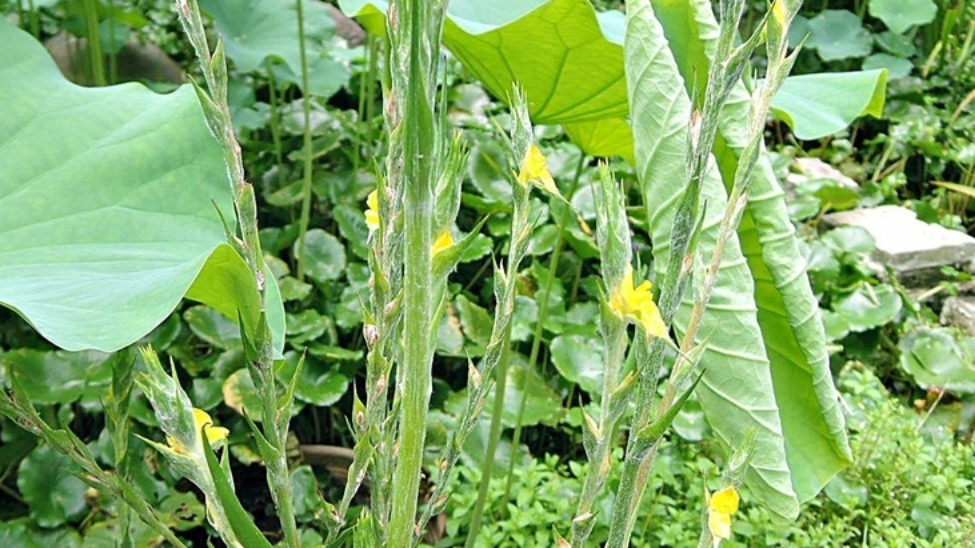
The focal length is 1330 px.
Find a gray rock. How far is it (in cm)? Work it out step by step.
Pixel: (908, 242)
Opposite edges: (827, 215), (974, 266)
Apparent size = √((974 − 827)² + (266 − 215)²) = 156 px
Actual size ≈ 23.4 cm
Distance from the camera = focal length × actual size ÷ apparent size = 1330 × 23.4 ÷ 156 = 199.5 cm
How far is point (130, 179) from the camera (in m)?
1.017
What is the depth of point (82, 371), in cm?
130.3
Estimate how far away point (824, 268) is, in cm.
175.9
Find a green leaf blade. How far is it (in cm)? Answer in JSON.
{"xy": [748, 290], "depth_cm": 92.8}
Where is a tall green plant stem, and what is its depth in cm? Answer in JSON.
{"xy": [306, 83], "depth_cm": 158.0}
